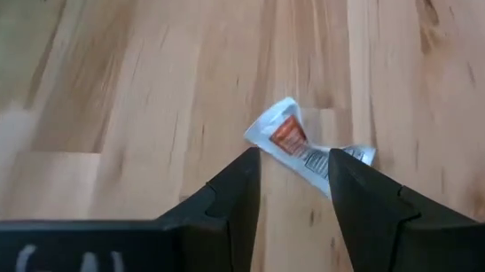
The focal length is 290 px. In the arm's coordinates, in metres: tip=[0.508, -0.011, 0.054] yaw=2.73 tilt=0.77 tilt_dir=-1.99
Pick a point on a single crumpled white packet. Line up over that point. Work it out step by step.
Single crumpled white packet: pixel (297, 144)
Spot straight below the gripper: (293, 184)
Offset right in the picture ≈ 0.002 m
Offset up in the picture ≈ 0.020 m
Picture right, in the arm's axes = (cos(yaw), sin(yaw)) = (cos(2.73), sin(2.73)) = (-0.916, 0.400)
Picture up, in the arm's axes = (-sin(yaw), cos(yaw)) = (-0.400, -0.916)
Move = offset right × picture right + offset up × picture up = 0.002 × (-0.916, 0.400) + 0.020 × (-0.400, -0.916) = (-0.010, -0.018) m
Target = tip + move = (0.508, -0.011) + (-0.010, -0.018) = (0.498, -0.029) m
Distance to move = √((-0.010)² + (-0.018)²) = 0.021 m
Lined up before the move (within 0.02 m)? 0.021 ≥ 0.02, so no
